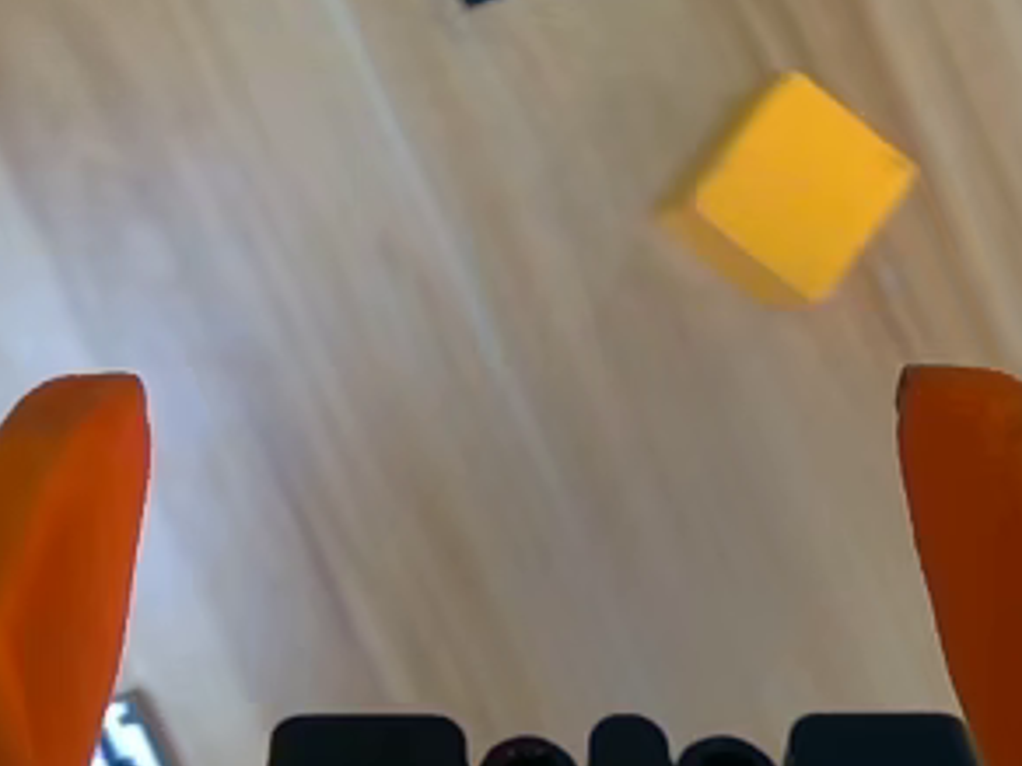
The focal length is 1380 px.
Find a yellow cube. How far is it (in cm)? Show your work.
Position in the image: (796, 190)
Endpoints: (727, 144), (860, 252)
Apparent size = √((860 − 727)² + (252 − 144)²) = 171 px
Real size ≈ 3.9 cm
Depth = focal length × real size ÷ apparent size = 1380 × 3.9 ÷ 171 = 31.5 cm
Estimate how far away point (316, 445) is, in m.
0.339
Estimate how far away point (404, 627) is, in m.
0.340
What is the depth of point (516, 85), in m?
0.345
